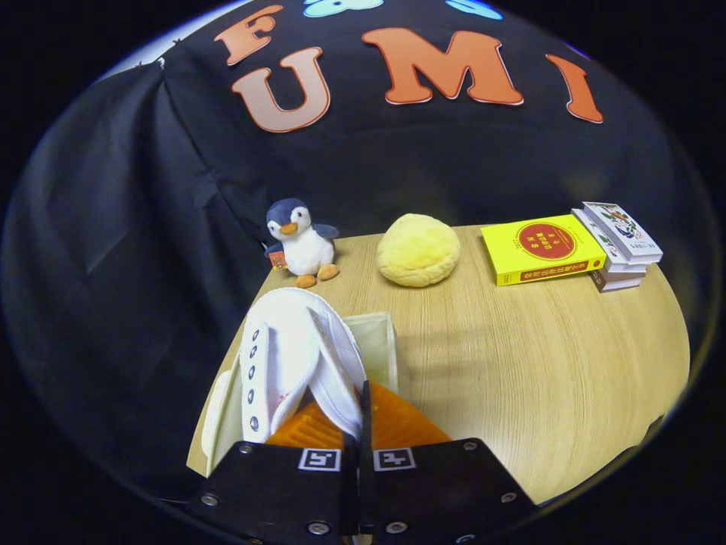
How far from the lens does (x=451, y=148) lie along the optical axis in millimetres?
534

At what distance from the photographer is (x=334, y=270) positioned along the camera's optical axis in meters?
0.57

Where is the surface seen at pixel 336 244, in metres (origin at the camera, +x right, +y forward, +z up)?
(-0.075, 0.687, 0.091)

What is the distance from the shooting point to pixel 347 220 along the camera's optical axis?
2.595 ft

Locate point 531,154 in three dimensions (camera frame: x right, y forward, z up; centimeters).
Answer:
(44.1, 46.5, 36.1)

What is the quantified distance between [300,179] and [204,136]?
0.43 meters

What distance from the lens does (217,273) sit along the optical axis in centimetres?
81.6

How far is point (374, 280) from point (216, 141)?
30.07 inches

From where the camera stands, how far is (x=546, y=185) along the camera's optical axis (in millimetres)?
508

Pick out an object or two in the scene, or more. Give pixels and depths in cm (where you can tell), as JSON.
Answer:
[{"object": "plush penguin", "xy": [302, 244], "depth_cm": 53.1}, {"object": "yellow bun-shaped cushion", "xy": [417, 250], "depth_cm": 43.9}, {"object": "yellow book", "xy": [540, 248], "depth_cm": 41.6}, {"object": "cream storage box", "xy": [377, 344]}]

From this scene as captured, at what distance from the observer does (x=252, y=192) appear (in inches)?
31.08

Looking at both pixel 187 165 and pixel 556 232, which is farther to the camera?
pixel 187 165

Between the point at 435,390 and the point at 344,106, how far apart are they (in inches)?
29.09

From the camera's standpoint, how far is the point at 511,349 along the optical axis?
33.5 centimetres

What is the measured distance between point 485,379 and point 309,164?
74.5 cm

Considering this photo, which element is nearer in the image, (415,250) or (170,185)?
(415,250)

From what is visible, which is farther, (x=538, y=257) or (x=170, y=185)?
(x=170, y=185)

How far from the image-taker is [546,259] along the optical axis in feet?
1.28
